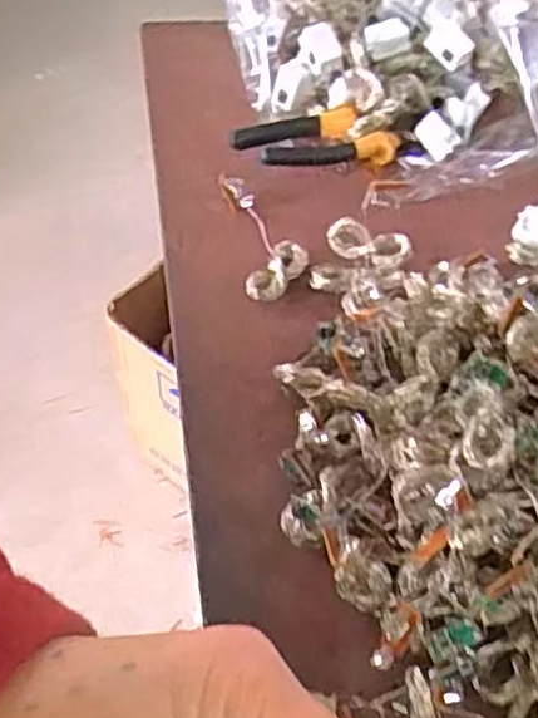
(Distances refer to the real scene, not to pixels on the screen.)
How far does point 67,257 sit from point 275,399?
3.544ft

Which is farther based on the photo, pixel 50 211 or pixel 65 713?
pixel 50 211

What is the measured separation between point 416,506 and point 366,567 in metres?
0.03

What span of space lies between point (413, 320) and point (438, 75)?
22.3 cm

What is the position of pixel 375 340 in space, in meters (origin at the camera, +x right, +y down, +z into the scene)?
(0.056, -0.009, 0.420)

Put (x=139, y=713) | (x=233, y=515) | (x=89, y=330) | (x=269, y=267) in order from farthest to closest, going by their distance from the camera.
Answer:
(x=89, y=330) > (x=269, y=267) > (x=233, y=515) > (x=139, y=713)

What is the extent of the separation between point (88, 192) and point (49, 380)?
1.310 ft

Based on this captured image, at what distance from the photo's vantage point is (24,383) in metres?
1.32

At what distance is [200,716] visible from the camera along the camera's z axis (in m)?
0.20

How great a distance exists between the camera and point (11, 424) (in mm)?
1288

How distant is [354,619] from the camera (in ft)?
1.14

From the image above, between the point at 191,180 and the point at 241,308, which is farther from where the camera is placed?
the point at 191,180

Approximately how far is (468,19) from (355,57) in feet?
0.31

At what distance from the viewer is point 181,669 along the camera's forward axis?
203 millimetres

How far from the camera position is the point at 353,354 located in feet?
1.36

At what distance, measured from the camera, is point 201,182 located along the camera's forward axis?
1.696 ft

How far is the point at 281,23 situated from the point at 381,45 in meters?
0.08

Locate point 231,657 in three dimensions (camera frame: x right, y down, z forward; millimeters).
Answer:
(-10, 79, 205)

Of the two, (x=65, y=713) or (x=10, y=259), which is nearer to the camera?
(x=65, y=713)

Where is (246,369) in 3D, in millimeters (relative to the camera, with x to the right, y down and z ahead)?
(-12, 6, 439)

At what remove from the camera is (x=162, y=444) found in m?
1.17

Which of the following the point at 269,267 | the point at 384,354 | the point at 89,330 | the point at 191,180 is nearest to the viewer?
the point at 384,354

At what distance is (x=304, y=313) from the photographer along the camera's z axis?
468 millimetres
